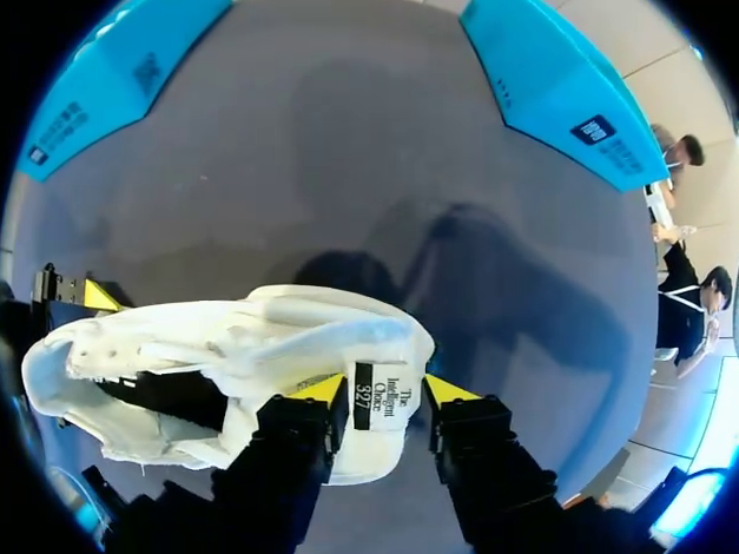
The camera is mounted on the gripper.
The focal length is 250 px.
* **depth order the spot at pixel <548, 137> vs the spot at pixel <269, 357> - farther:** spot at pixel <548, 137>
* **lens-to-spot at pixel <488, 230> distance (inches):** 7.7
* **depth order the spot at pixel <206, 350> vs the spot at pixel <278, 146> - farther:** spot at pixel <278, 146>
